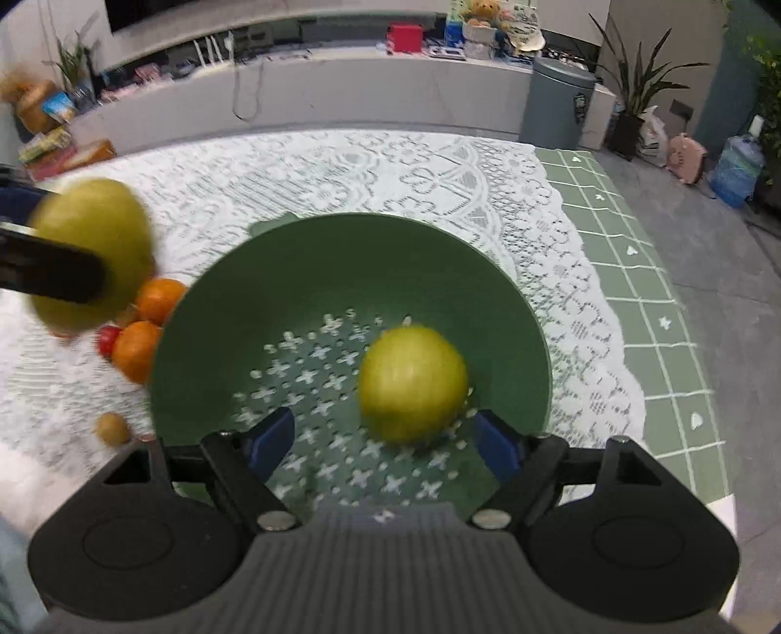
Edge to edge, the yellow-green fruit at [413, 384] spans 0.059 metres.
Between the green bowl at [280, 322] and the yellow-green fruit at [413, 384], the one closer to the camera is the yellow-green fruit.
